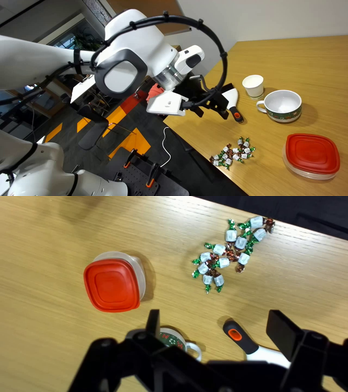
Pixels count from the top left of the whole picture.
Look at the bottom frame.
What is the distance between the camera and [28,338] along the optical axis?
24.80 inches

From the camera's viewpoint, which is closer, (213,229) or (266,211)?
(213,229)

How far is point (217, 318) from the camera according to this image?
49.0cm

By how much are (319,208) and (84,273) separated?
1184 millimetres

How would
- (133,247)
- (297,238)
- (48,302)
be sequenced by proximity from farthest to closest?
(48,302) > (133,247) > (297,238)

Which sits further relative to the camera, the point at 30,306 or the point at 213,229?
the point at 30,306

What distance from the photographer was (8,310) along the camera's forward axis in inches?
23.59

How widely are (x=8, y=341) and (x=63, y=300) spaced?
294mm

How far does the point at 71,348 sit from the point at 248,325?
1.716 ft

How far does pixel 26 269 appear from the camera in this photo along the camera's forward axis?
0.535 meters

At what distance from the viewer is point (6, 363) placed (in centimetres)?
69.9

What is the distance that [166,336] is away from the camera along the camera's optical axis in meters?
0.470

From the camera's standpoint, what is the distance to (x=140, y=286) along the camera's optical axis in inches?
16.17

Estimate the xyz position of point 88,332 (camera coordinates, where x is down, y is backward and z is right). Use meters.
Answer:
(0.108, -0.577, -0.252)

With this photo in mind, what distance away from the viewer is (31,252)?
1.681 feet

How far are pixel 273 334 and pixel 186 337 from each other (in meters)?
0.390

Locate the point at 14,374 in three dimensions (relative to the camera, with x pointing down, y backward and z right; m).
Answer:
(0.286, -0.718, -0.578)
